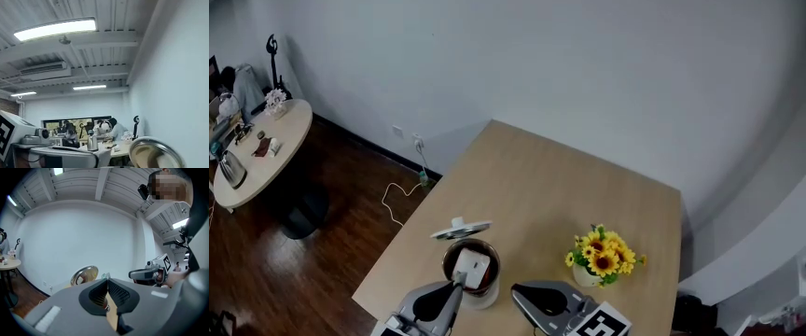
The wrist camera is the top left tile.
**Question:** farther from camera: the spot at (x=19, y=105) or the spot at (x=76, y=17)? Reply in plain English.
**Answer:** Looks like the spot at (x=19, y=105).

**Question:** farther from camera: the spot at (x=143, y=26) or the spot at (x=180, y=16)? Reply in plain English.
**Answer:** Looks like the spot at (x=143, y=26).

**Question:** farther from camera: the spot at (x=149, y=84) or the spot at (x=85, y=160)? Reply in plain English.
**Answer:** Looks like the spot at (x=149, y=84).

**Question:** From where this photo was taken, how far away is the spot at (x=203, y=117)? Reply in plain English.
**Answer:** I'd estimate 0.8 m.

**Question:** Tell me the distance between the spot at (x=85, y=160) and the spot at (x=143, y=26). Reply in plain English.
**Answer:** Just about 2.3 m.

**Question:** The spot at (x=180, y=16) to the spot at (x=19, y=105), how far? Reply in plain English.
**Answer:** It's about 6.3 m.

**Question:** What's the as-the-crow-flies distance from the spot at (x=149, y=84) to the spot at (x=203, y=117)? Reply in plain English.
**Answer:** About 1.5 m.

